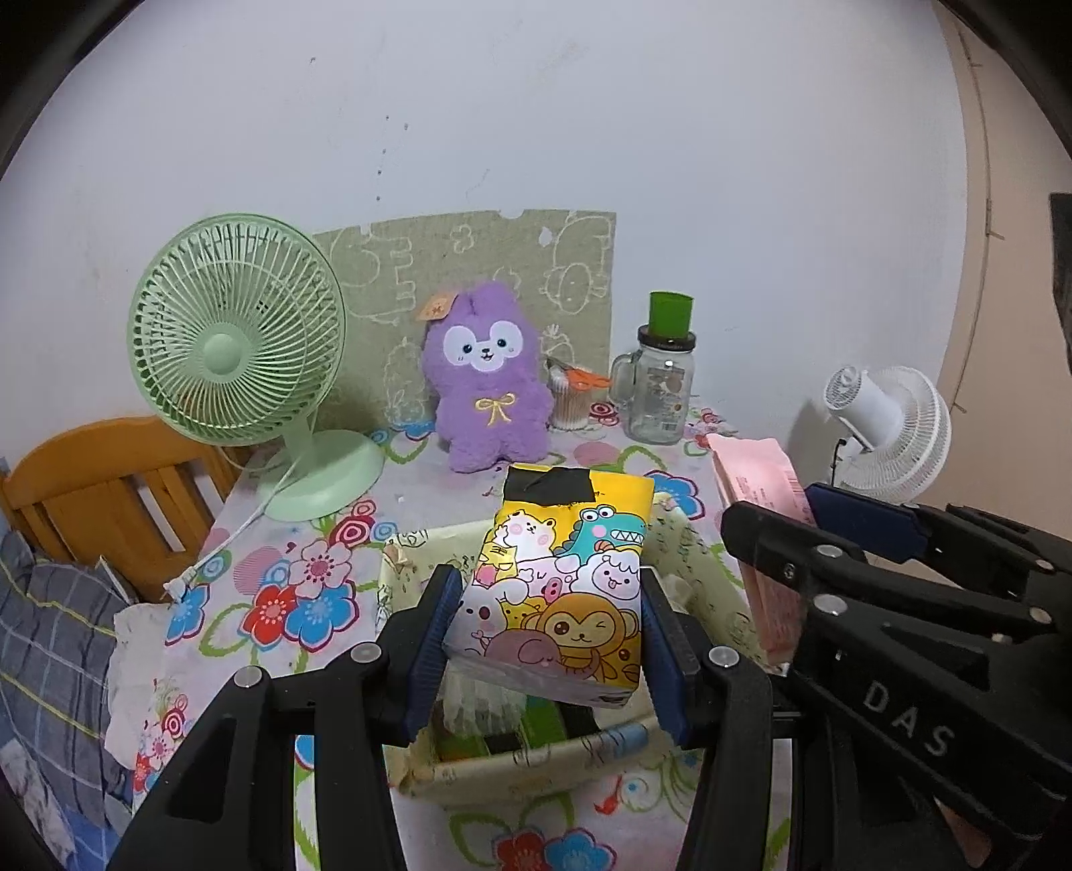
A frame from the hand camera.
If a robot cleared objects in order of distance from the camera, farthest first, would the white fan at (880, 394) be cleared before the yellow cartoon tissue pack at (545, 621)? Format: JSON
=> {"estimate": "yes"}
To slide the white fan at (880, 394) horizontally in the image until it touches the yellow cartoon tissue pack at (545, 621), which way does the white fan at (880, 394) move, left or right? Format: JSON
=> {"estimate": "left"}
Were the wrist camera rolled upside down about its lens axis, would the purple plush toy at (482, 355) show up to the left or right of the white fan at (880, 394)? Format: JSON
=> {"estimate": "right"}
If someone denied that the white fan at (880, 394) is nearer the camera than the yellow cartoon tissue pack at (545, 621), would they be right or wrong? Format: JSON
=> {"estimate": "right"}
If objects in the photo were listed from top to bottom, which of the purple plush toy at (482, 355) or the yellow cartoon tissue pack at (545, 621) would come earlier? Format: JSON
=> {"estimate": "the purple plush toy"}
